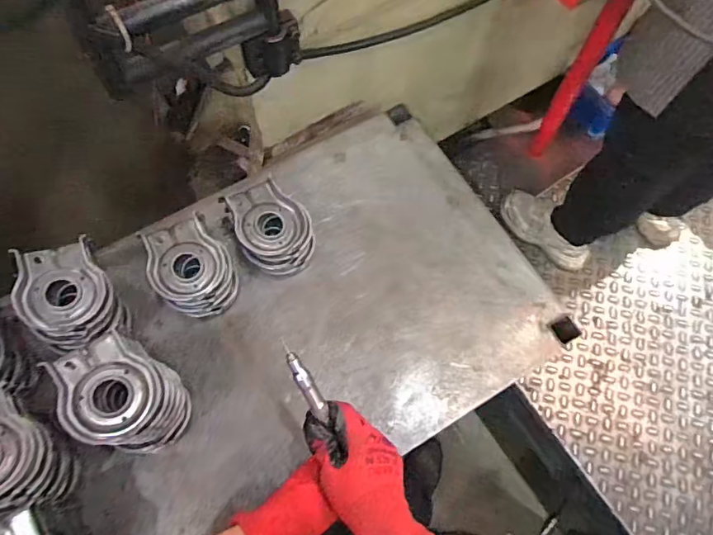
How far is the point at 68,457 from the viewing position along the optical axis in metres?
0.622

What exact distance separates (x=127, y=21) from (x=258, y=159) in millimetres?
413

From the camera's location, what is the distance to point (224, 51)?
57.8 cm

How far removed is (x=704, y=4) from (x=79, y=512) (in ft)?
3.441

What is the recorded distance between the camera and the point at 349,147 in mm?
845

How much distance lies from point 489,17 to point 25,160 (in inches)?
34.48

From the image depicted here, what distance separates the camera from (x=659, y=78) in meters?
0.714

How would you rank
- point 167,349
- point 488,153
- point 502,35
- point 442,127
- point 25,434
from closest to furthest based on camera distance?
point 25,434 → point 167,349 → point 502,35 → point 442,127 → point 488,153

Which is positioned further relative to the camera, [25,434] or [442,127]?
[442,127]

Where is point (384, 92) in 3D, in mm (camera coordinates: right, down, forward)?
(58, -367, 1008)

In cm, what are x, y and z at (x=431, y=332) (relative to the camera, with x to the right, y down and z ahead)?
(11.4, 9.9, 73.1)

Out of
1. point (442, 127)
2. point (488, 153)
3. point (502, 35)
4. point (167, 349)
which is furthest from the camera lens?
point (488, 153)

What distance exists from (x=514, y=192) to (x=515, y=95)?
24.7 cm

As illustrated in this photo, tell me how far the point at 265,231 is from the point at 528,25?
0.753 metres

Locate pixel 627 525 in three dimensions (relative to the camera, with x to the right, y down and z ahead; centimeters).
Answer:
(58.3, 55.4, 103.1)

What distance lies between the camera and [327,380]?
69.8 centimetres

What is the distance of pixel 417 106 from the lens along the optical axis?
1108 mm

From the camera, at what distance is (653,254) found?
1279mm

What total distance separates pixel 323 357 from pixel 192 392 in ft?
0.629

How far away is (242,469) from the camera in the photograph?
2.151 ft

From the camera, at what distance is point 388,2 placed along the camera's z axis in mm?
687

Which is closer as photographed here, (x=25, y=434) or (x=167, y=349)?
(x=25, y=434)
